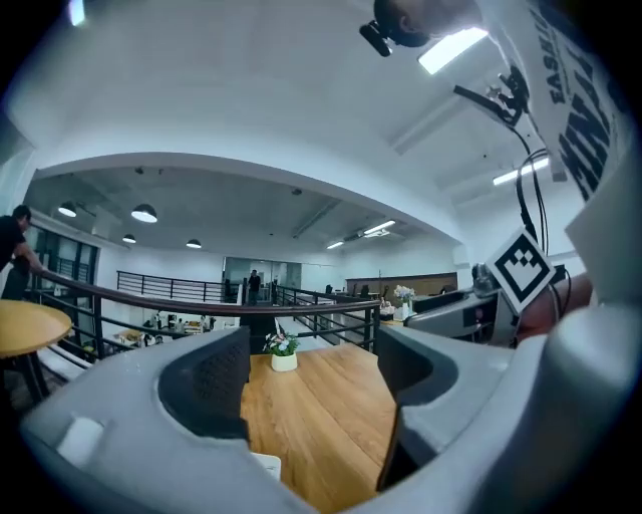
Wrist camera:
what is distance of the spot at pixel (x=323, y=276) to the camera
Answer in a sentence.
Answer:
From the viewpoint of this photo, the spot at pixel (x=323, y=276) is 6079 mm away.
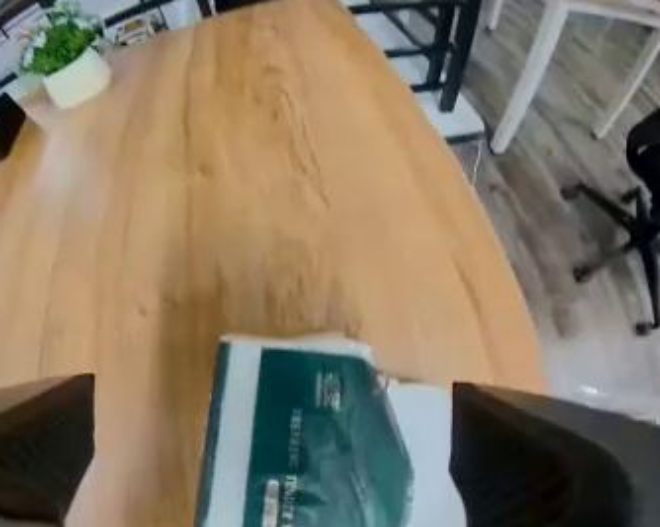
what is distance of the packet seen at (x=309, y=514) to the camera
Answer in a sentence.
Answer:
From the viewpoint of this photo, the packet seen at (x=309, y=514) is 119 mm away.
